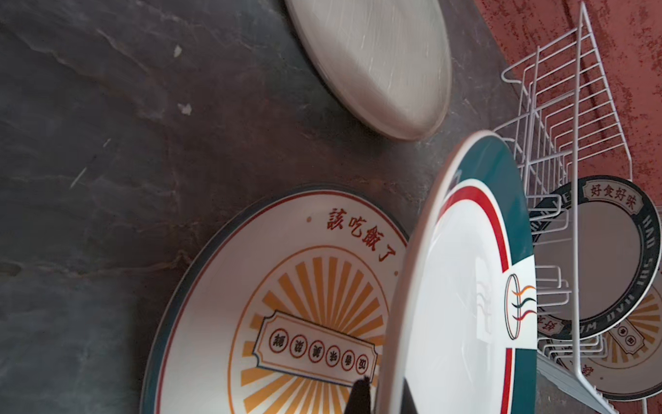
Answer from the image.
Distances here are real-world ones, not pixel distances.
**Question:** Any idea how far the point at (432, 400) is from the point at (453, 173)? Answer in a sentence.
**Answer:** I'd say 0.100 m.

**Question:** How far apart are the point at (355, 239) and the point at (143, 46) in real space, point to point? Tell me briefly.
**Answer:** Close to 0.156 m.

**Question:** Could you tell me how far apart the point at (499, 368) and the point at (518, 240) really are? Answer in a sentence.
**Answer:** I'd say 0.078 m.

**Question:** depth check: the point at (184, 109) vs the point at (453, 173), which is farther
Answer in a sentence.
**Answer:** That's the point at (184, 109).

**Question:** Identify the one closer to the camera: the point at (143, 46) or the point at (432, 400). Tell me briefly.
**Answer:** the point at (432, 400)

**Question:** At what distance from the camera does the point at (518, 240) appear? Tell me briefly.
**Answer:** Approximately 0.196 m.

